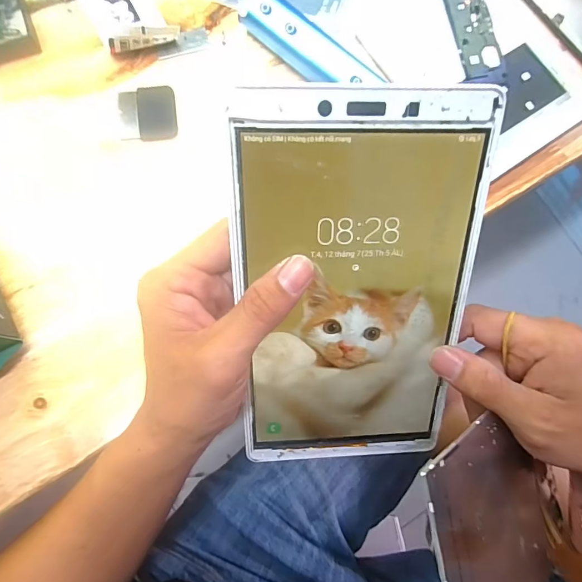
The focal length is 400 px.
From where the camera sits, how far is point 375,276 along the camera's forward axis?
0.201 meters

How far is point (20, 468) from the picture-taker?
23.6 centimetres

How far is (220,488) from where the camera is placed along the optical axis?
391 mm

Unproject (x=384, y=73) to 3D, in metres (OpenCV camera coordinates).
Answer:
(0.069, -0.158, 0.301)

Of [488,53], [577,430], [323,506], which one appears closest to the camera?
[577,430]

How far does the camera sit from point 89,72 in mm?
290

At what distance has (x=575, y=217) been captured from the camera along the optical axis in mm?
2225

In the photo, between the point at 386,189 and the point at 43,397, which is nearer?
the point at 386,189

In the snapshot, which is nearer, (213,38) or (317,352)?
(317,352)

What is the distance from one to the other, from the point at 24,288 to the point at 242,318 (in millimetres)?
167

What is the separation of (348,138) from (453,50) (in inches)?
7.53

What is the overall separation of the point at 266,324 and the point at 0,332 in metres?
0.156

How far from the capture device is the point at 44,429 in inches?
9.49

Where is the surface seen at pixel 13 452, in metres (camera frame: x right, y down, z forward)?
(-0.164, 0.096, 0.238)

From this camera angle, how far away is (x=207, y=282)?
195 mm

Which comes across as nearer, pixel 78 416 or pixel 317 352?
pixel 317 352

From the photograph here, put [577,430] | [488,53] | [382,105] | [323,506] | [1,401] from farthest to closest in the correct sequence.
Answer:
1. [323,506]
2. [488,53]
3. [1,401]
4. [577,430]
5. [382,105]

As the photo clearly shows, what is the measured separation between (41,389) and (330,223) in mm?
202

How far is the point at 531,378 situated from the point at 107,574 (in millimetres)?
269

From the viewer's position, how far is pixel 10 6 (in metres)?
0.286

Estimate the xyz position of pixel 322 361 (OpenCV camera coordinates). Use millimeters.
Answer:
(18, 39, 220)

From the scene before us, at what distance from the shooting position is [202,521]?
0.375 meters

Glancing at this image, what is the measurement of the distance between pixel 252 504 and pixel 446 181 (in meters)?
0.332
